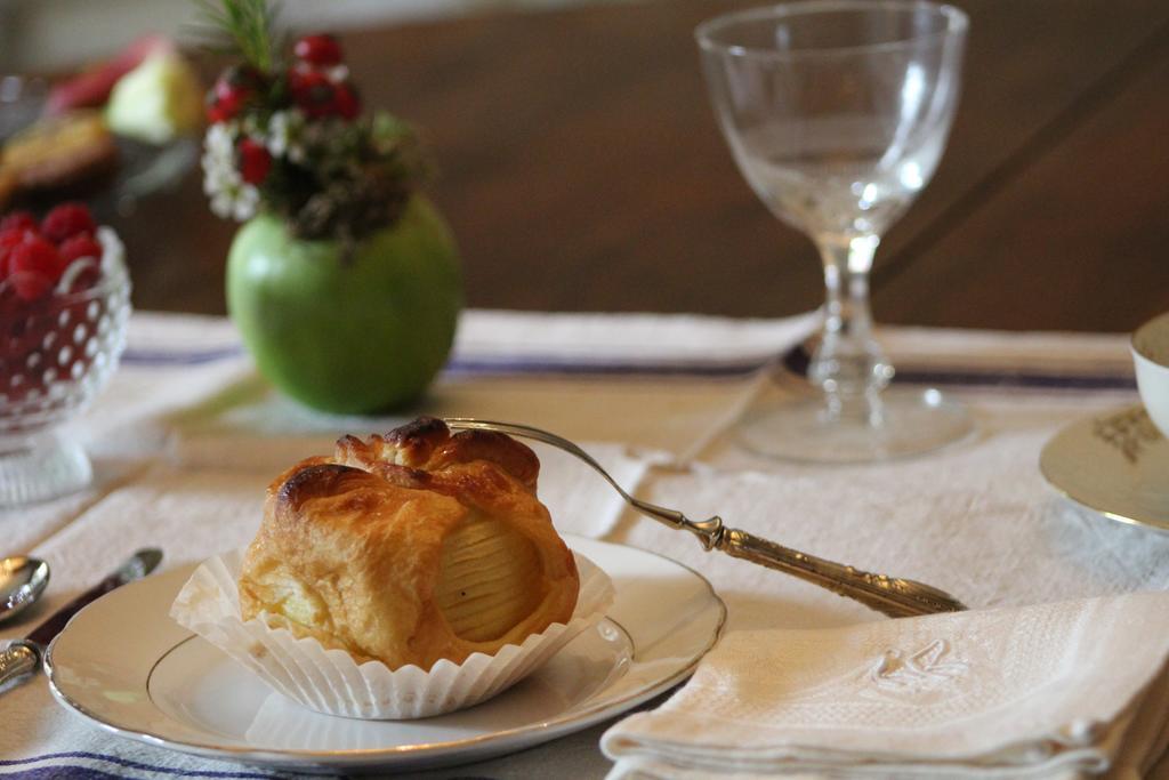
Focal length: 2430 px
Do you know how wide the wine glass stem is, in m? Tell me briefly.
The wine glass stem has a width of 0.015 metres.
Do you know how wide the golden brown pastry located at (410,548) is, in m? Use a full sentence.
The golden brown pastry located at (410,548) has a width of 0.070 metres.
Do you know how wide the green apple located at (348,310) is, in m? Use a full sentence.
The green apple located at (348,310) has a width of 0.073 metres.
How long would the wine glass stem be if I held it up to a ruler, in m? Use a full sentence.
Based on the photo, the length of the wine glass stem is estimated at 0.056 metres.
